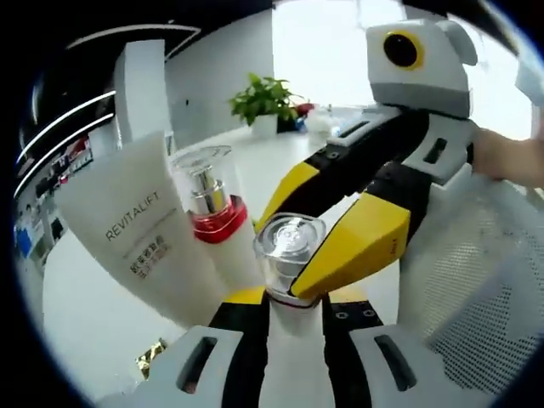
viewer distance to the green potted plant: 30in
